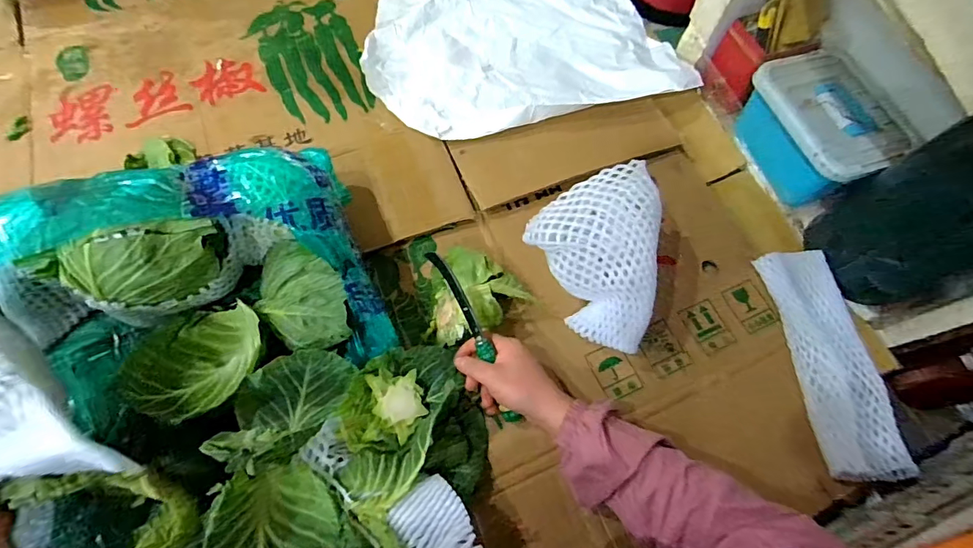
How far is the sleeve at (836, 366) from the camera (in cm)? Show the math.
Edge pixels: (786, 252), (877, 481)
True span ≈ 29.8 cm
Span in pixels = √((877 − 786)² + (481 − 252)²) = 246 px
Focal length ≈ 460 px
Depth = focal length × true span / span in pixels = 460 × 29.8 / 246 = 55.7 cm
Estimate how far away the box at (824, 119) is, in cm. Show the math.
Edge pixels: (767, 61), (851, 180)
True span ≈ 20.2 cm
Span in pixels = √((851 − 767)² + (180 − 61)²) = 146 px
Depth = focal length × true span / span in pixels = 460 × 20.2 / 146 = 63.6 cm
